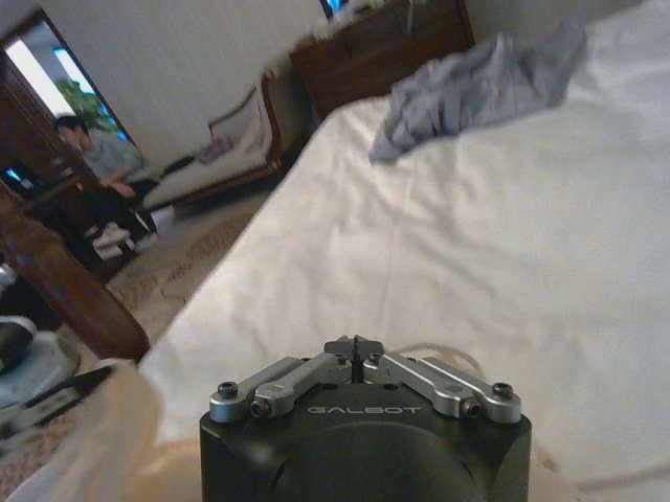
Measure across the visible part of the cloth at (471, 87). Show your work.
Actual size ≈ 52.5 cm
Opposite edges: (386, 117), (582, 50)
Size in the image = √((582 − 386)² + (117 − 50)²) = 207 px
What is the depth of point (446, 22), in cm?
252.2
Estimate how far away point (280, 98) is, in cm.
294.8
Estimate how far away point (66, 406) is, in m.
0.277
